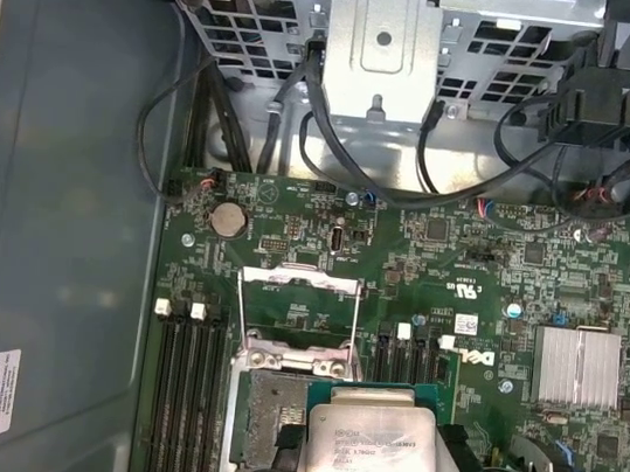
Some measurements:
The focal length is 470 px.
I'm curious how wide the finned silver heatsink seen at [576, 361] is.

4.6 cm

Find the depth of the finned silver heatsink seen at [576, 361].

25.8 cm

